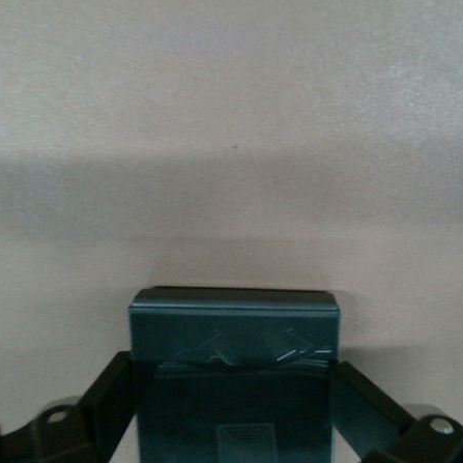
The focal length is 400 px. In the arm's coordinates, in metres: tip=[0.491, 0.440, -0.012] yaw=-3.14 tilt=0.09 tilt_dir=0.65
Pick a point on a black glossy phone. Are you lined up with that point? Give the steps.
Black glossy phone: pixel (231, 370)
Going straight down, the gripper lands at: (238, 361)
Error right in the picture ≈ 0.002 m
Error up in the picture ≈ 0.013 m (as if seen from straight overhead; perspective puts the point's pixel below the landing spot)
Picture right, in the arm's axes = (cos(yaw), sin(yaw)) = (cos(-3.14), sin(-3.14)) = (-1.000, -0.002)
Picture up, in the arm's axes = (-sin(yaw), cos(yaw)) = (0.002, -1.000)
Move = error right · picture right + error up · picture up = 0.002 · (-1.000, -0.002) + 0.013 · (0.002, -1.000) = (-0.002, -0.013) m
Goal = tip + move = (0.491, 0.440) + (-0.002, -0.013) = (0.489, 0.427) m
Length of the move = √((-0.002)² + (-0.013)²) = 0.013 m
Lined up (within 0.02 m)? 0.013 < 0.02, so yes
